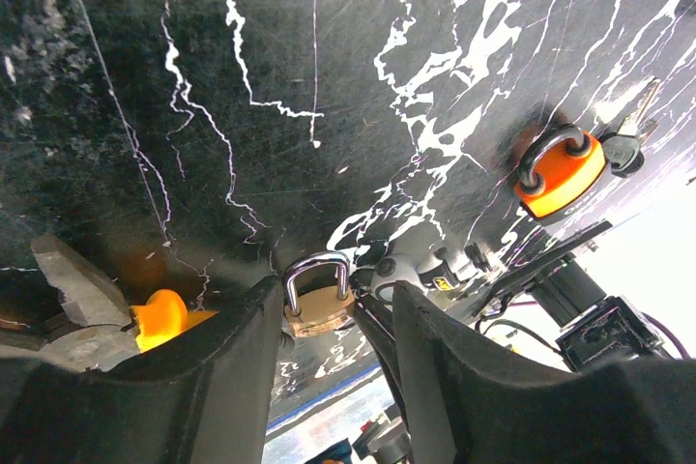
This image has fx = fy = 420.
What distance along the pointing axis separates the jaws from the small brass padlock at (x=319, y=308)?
0.01 meters or so.
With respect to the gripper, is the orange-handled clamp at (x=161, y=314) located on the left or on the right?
It's left for the orange-handled clamp at (x=161, y=314).
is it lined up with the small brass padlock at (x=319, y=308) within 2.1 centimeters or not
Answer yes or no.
no
